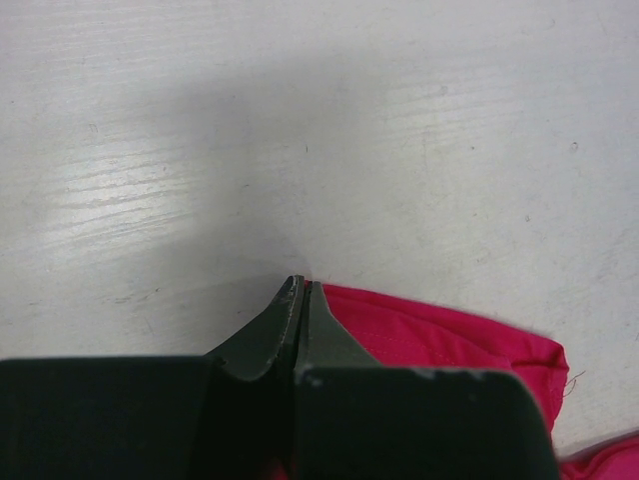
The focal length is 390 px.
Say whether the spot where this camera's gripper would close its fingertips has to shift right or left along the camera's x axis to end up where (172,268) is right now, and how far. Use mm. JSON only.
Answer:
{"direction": "left", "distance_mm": 48}

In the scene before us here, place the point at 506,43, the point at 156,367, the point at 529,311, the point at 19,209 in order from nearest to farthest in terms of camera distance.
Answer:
the point at 156,367
the point at 19,209
the point at 506,43
the point at 529,311

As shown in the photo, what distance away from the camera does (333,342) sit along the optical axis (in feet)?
0.282

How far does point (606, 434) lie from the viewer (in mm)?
222

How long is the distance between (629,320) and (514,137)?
127 mm

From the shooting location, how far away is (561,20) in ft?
0.534

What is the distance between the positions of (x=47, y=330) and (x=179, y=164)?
0.246 feet

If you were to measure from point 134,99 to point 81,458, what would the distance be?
0.417 feet

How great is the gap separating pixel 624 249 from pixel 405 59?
0.151 m

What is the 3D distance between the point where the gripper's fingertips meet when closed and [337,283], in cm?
1.8

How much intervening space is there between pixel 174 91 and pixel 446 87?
10.4 cm

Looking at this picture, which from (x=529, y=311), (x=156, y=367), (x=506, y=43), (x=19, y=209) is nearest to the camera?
(x=156, y=367)

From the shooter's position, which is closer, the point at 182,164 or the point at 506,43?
the point at 182,164

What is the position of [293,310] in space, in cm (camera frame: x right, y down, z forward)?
(-0.7, 1.8, 10.9)

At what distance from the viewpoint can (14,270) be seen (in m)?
0.131

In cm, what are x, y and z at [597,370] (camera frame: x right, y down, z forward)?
(15.2, 6.8, 21.0)

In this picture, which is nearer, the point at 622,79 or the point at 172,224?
the point at 172,224

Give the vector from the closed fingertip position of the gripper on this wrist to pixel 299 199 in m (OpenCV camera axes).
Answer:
(-0.002, -0.034, 0.001)

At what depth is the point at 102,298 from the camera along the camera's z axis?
0.140 m

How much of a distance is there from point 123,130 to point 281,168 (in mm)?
55

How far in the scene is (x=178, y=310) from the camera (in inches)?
5.80

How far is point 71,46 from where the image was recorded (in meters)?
0.122

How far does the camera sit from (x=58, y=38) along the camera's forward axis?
0.121 metres

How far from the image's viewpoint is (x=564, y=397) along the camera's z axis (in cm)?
20.8

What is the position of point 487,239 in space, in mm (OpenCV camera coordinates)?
(76, -2, 176)

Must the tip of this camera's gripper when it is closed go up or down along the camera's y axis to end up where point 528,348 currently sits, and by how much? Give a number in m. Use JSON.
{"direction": "down", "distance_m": 0.033}
